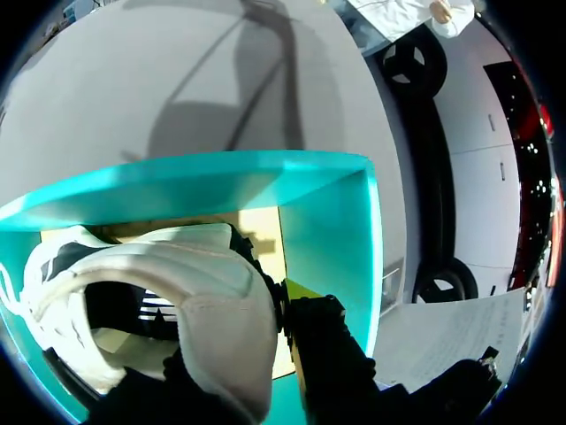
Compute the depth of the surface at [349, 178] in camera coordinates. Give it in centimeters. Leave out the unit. 10.4
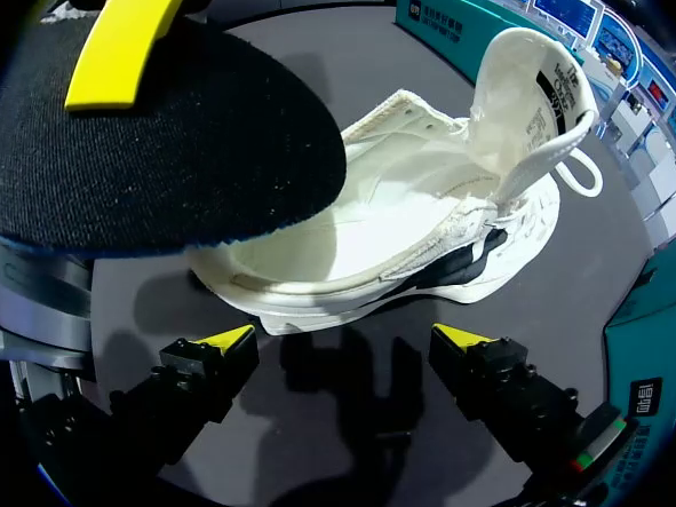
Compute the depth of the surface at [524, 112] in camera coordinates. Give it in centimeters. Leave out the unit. 7.1
